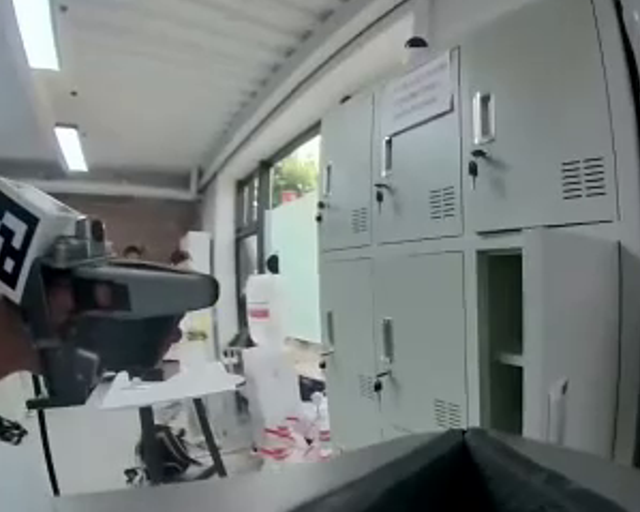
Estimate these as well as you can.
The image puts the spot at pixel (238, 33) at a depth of 220 cm.
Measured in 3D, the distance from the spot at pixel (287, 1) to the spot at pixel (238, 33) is 49 cm.
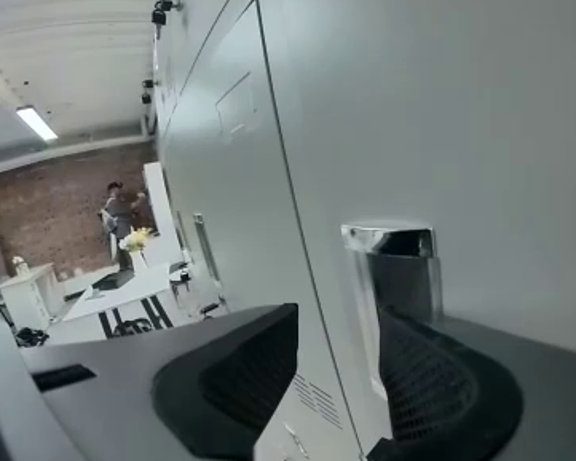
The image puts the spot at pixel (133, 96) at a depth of 320 cm.
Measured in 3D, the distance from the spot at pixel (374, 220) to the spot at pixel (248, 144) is 11 cm.
